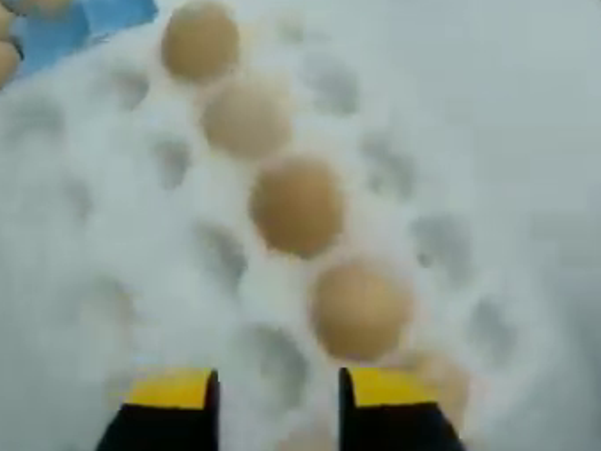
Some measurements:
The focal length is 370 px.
### Tell me how wide the tan egg at (x=296, y=205) is.
[A] 1.5 inches
[B] 14.3 inches
[C] 3.2 inches
[D] 6.7 inches
[A]

### Find the real distance, not the image one, between the blue egg tray at (x=116, y=0) and the tan egg at (x=296, y=205).
[A] 7.6 inches
[B] 11.0 inches
[A]

### I want the one farther from the camera, the blue egg tray or the tan egg at (x=296, y=205).
[A] the blue egg tray
[B] the tan egg
[A]

